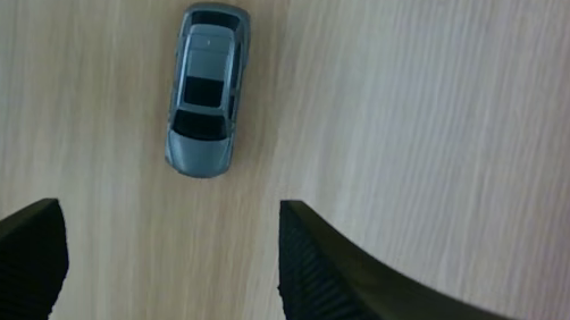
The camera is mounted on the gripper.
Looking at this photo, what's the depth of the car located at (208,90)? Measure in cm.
16.2 cm
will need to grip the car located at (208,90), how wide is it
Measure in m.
0.025 m
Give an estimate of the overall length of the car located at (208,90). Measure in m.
0.067 m
